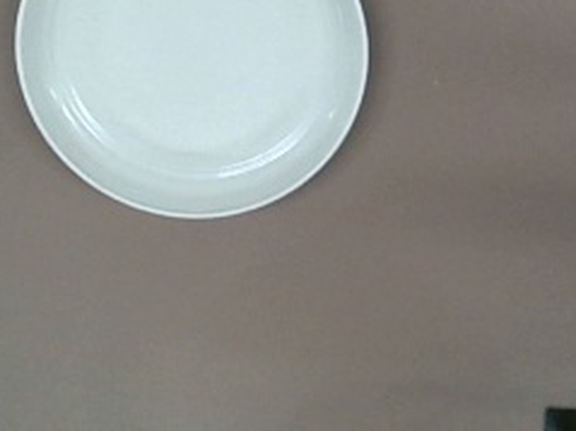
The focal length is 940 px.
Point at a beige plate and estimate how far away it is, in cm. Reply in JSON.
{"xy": [194, 49], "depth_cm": 55.0}
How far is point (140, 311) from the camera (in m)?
0.604
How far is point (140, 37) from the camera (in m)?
0.546
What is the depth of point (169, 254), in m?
0.593
